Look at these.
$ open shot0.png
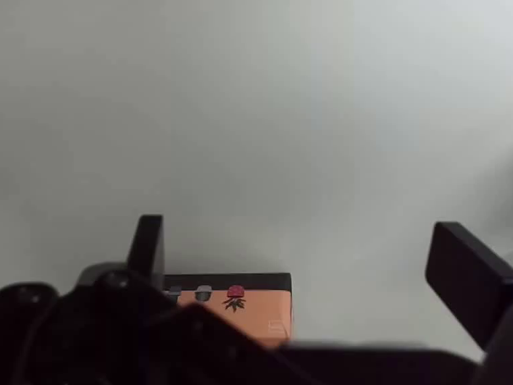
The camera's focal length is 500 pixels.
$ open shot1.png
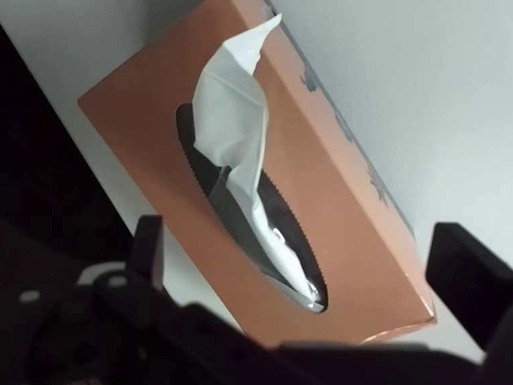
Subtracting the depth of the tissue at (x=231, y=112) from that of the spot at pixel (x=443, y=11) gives 13.0 centimeters.
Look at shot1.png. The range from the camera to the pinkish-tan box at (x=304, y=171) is 28.7 centimeters.
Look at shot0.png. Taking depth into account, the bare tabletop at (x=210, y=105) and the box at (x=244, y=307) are 26.9 centimeters apart.
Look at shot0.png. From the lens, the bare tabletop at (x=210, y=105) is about 58.8 centimeters away.
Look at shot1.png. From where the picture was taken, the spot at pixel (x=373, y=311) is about 31.6 centimeters away.
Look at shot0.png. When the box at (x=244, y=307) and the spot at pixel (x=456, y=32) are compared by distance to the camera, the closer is the spot at pixel (x=456, y=32).
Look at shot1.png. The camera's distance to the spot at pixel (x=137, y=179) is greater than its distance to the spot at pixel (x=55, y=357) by 20.1 centimeters.
